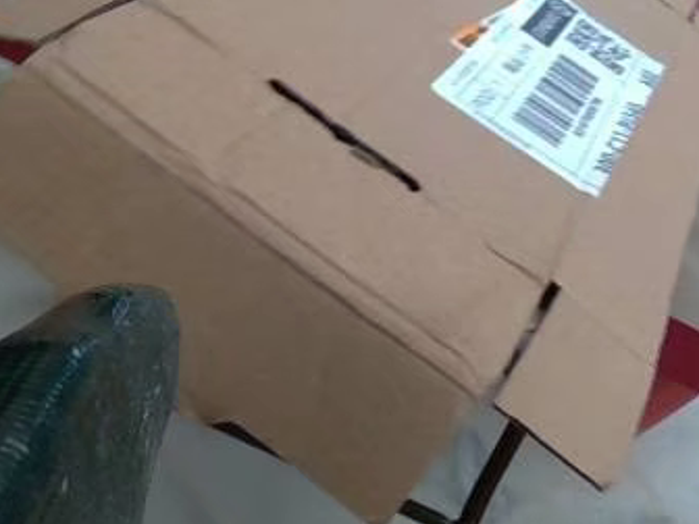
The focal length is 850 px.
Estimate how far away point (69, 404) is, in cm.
6.7
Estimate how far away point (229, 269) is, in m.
0.146
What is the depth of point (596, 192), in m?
0.207
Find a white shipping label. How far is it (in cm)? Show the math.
Pixel: (552, 82)
Edge pixels: (485, 34), (631, 134)
Apparent span = √((631 - 485)² + (134 - 34)²) = 177 px
Real span ≈ 5.0 cm
Depth = focal length × real span / apparent span = 850 × 5.0 / 177 = 24.0 cm
